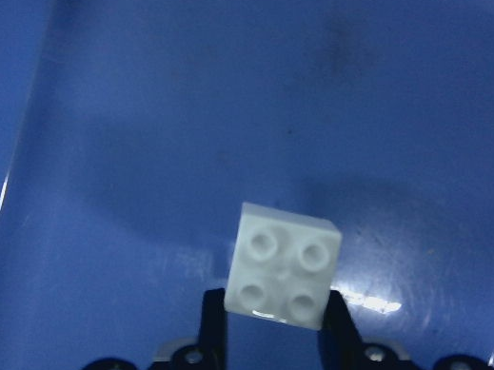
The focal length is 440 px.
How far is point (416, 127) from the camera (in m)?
0.173
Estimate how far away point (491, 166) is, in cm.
17.4
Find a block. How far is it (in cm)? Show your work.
Location: (285, 253)
Edge pixels: (271, 320), (293, 213)
Span in pixels = sqrt((293 - 271)^2 + (320 - 213)^2) = 109 px
Actual span: about 3.5 cm
Distance = focal length * actual span / span in pixels = 440 * 3.5 / 109 = 14.1 cm
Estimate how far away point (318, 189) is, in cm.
17.6
